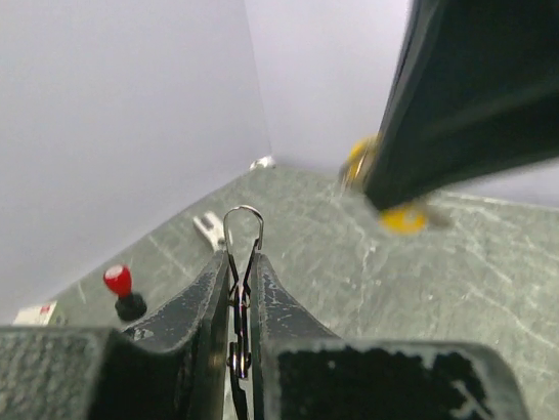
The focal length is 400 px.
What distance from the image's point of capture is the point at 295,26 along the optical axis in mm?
786

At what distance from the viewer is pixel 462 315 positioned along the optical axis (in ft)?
1.518

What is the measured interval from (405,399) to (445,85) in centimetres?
11.6

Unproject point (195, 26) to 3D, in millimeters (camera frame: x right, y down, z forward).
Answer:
(-159, -346, 749)

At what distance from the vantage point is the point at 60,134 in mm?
604

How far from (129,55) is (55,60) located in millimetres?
124

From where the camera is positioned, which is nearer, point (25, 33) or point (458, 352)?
point (458, 352)

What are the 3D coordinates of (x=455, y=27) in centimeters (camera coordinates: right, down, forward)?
(4.9, -5.2, 11.6)

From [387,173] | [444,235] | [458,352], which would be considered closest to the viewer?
[458,352]

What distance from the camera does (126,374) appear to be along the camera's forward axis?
0.107ft

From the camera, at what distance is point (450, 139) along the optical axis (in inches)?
5.39

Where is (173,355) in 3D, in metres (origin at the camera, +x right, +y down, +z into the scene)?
(-0.011, 0.015, 0.041)

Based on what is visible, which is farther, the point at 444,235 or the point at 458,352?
the point at 444,235

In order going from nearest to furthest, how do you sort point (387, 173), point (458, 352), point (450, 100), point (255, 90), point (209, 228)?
point (458, 352), point (450, 100), point (387, 173), point (209, 228), point (255, 90)

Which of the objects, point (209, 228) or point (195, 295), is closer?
point (195, 295)

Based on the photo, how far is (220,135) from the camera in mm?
861

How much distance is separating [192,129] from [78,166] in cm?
24.3

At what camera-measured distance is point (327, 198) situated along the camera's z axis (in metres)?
0.752

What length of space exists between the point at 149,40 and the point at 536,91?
689mm

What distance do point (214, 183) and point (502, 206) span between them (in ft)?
1.800

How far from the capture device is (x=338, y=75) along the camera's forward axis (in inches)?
30.77

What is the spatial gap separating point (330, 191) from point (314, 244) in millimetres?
174

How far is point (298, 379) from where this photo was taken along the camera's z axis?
0.032 metres
